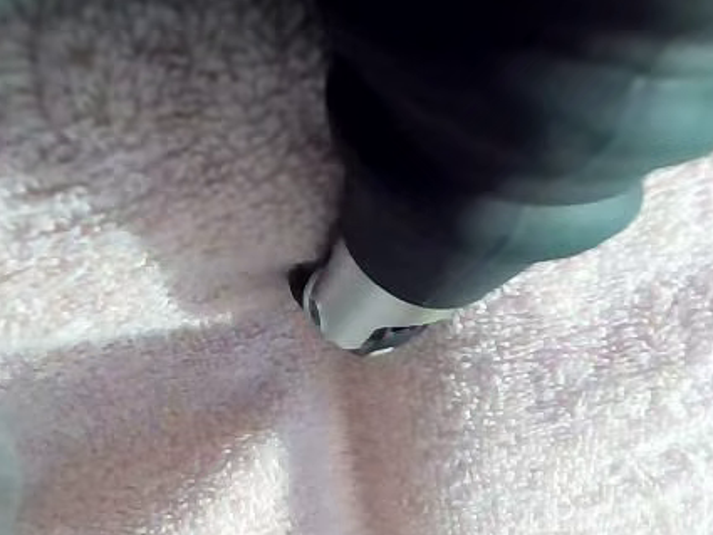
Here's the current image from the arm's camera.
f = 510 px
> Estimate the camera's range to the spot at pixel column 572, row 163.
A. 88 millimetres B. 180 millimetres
A
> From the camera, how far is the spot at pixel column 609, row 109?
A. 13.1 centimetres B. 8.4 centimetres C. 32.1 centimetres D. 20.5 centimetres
B
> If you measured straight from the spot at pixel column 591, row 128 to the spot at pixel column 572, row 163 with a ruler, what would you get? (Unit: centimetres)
0.7 centimetres
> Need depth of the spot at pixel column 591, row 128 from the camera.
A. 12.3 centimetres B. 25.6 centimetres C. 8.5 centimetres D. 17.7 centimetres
C
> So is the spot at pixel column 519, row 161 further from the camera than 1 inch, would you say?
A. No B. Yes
B
